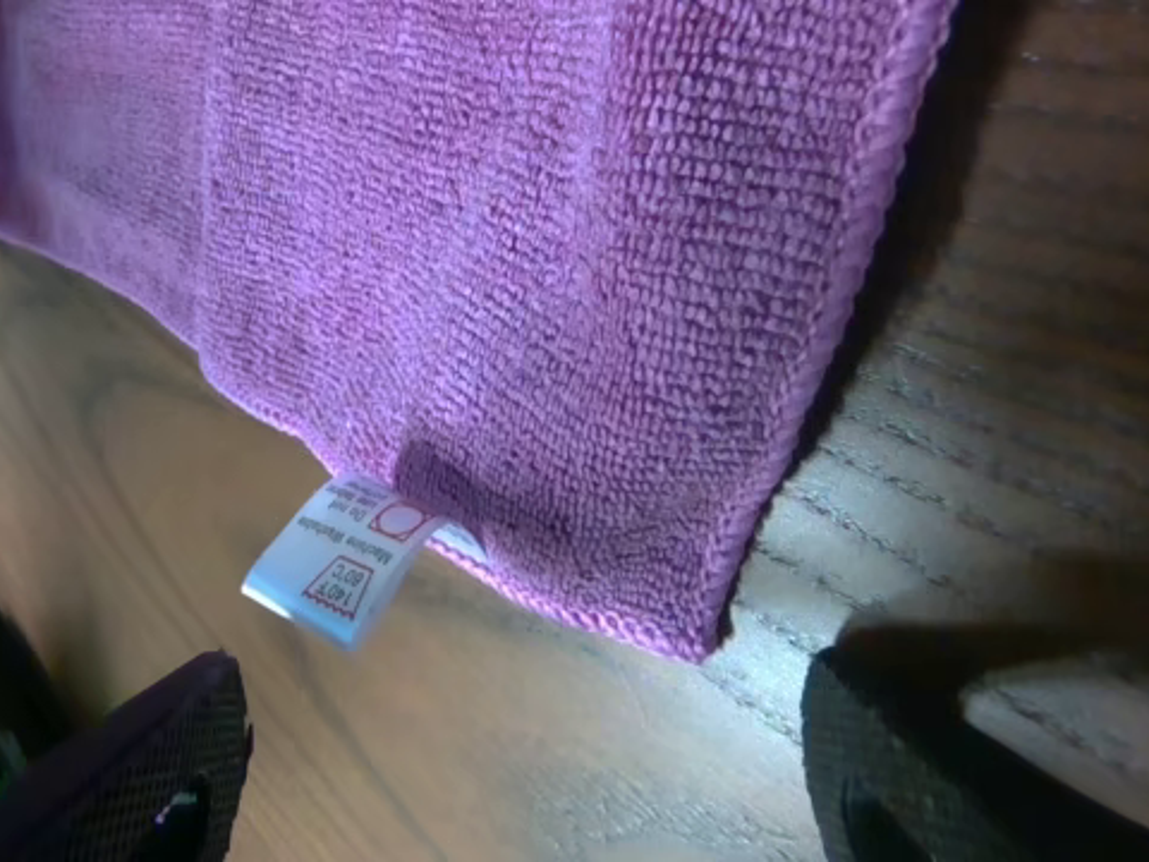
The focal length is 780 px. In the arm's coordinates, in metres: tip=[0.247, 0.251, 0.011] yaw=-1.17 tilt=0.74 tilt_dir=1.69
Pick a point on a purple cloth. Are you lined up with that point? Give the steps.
Purple cloth: pixel (489, 223)
Spot straight below the gripper: (606, 652)
Error right in the image ≈ -0.023 m
Error up in the image ≈ 0.058 m
Image right, in the arm's axes = (cos(yaw), sin(yaw)) = (cos(-1.17), sin(-1.17)) = (0.390, -0.921)
Image up, in the arm's axes = (-sin(yaw), cos(yaw)) = (0.921, 0.390)
Move = error right · image right + error up · image up = -0.023 · (0.390, -0.921) + 0.058 · (0.921, 0.390) = (0.044, 0.044) m
Target = tip + move = (0.247, 0.251) + (0.044, 0.044) = (0.291, 0.295) m
Length of the move = √(0.044² + 0.044²) = 0.062 m
Lined up (within 0.02 m)? 0.062 ≥ 0.02, so no
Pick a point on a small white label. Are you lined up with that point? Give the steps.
Small white label: pixel (329, 571)
Spot straight below the gripper: (606, 652)
Error right in the image ≈ -0.023 m
Error up in the image ≈ 0.014 m
Image right, in the arm's axes = (cos(yaw), sin(yaw)) = (cos(-1.17), sin(-1.17)) = (0.390, -0.921)
Image up, in the arm's axes = (-sin(yaw), cos(yaw)) = (0.921, 0.390)
Move = error right · image right + error up · image up = -0.023 · (0.390, -0.921) + 0.014 · (0.921, 0.390) = (0.004, 0.027) m
Target = tip + move = (0.247, 0.251) + (0.004, 0.027) = (0.251, 0.278) m
Length of the move = √(0.004² + 0.027²) = 0.027 m
Lined up (within 0.02 m)? 0.027 ≥ 0.02, so no
